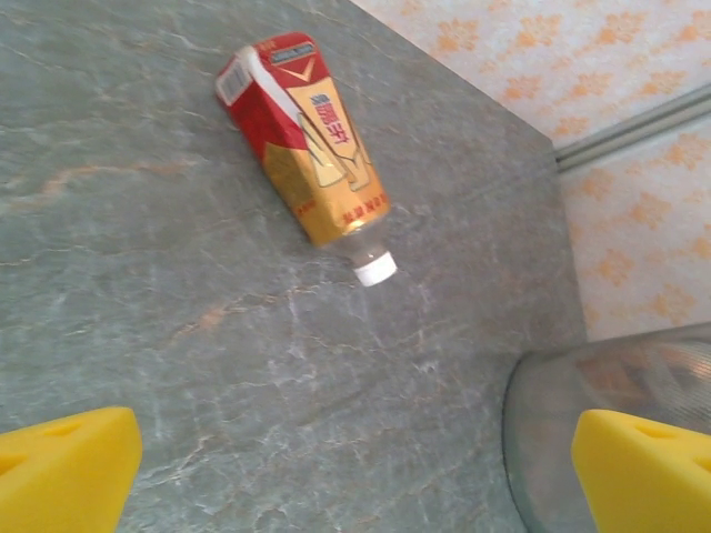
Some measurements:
Q: Which way should I jog the tool to line it up with the bottle located at x=274, y=88, left or right?
A: left
Q: How big is the sideways gap from the hand to the white cap located at x=373, y=272, and which way? (in centimetres) Digits only. Use signs: + is left.
A: -1.3
Q: Would a 10 centimeters advance of the TCP along its approach vector fall short of the white cap located at x=373, y=272? True or false?
A: True.
Q: In the gripper frame, how far must I translate up or down so I'm aligned with the bottle located at x=274, y=88? (in centimetres) Digits only. Positive means up.
A: 5.4
Q: What forward distance along the gripper's pointing direction separates the fingertips from the bottle located at x=274, y=88? (in centimetres) Digits only.
A: 23.1
